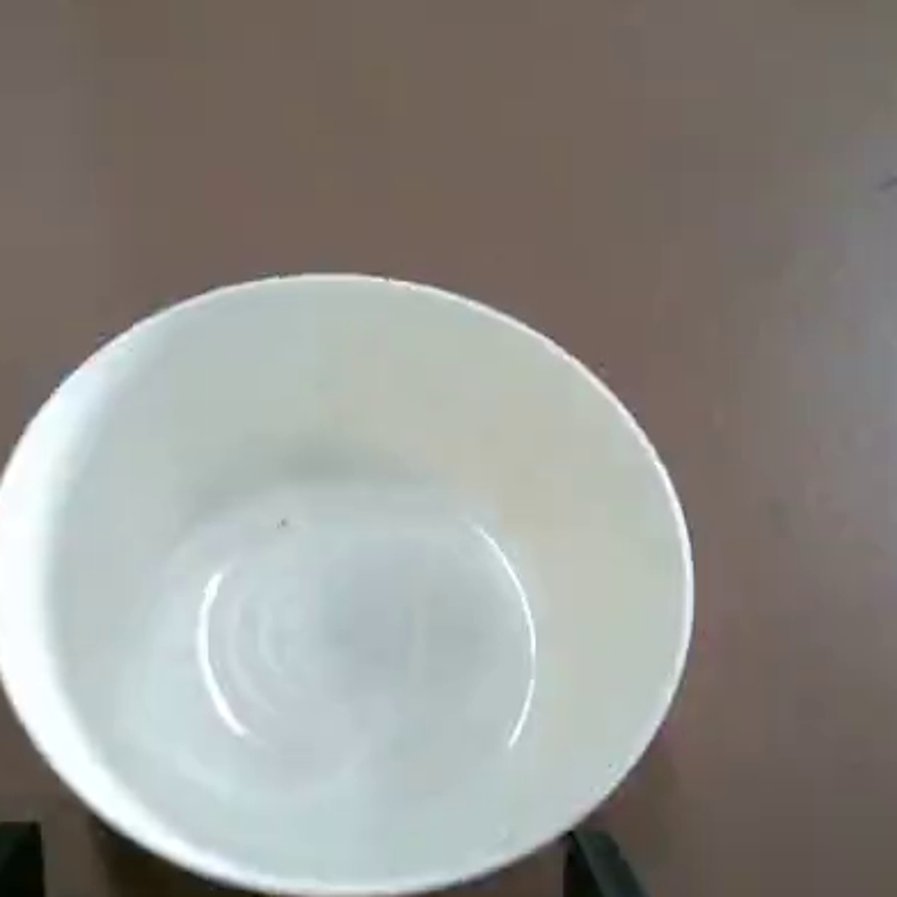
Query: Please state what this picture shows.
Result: The picture shows a white, glossy, round bowl on a plain brown surface, viewed from above at an angle.
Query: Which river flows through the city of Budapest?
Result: The Danube flows through Budapest.
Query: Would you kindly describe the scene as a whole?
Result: A pale, glossy bowl with nothing evident inside except a tiny dark speck sits on a smooth brown surface. Light reflects off its interior as bright curved lines, and the surface has a paler sheen toward the right. Dark parts, likely the tips of a gripper, are visible along the bottom edge.
Query: how much do we shift the wrist sideways to center the fingers on the bowl located at (335, 584)
Answer in centimetres.
Result: 0.3 centimeters right
Query: The bowl located at (335, 584): still ahead of the fingertips after they advance 1.9 centimeters in the direction they face?
Result: yes
